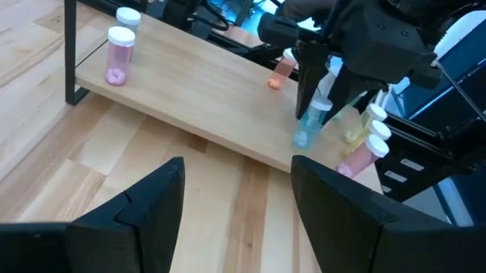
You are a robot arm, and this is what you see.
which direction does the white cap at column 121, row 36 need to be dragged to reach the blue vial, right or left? Right
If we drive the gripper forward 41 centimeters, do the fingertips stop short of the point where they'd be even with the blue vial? No
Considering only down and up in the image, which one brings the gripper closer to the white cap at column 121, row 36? Up
